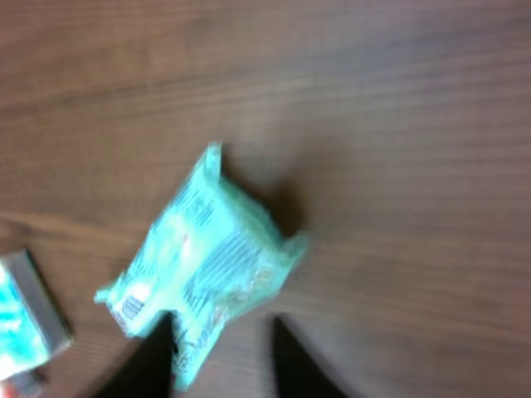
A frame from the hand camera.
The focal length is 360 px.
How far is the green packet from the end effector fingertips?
7.7cm
